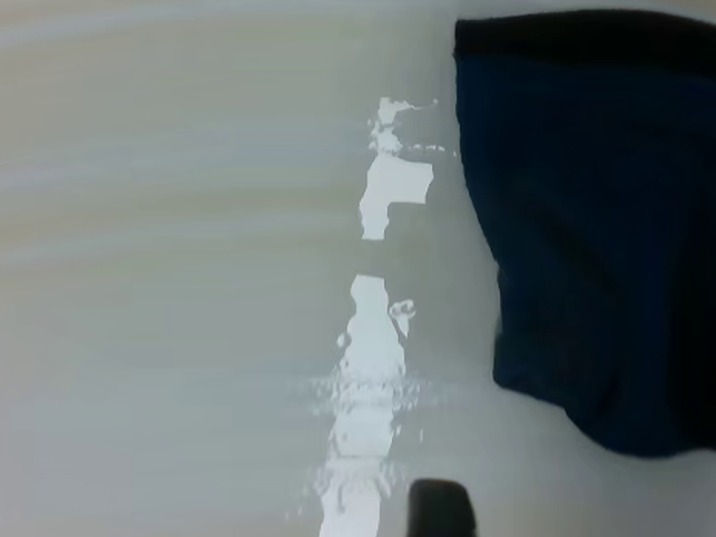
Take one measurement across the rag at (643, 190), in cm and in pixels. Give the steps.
Physical span ≈ 13.2 cm
Opposite edges: (635, 12), (656, 457)
Span in the image = √((656 − 635)² + (457 − 12)²) = 445 px
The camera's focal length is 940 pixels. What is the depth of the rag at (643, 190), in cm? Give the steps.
Distance from the camera = focal length × physical span / span in the image = 940 × 13.2 / 445 = 27.9 cm
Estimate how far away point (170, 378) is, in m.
0.30
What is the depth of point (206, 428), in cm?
30.1
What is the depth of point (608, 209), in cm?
27.1
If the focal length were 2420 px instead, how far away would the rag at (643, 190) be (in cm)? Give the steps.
Distance from the camera = focal length × physical span / span in the image = 2420 × 13.2 / 445 = 71.8 cm
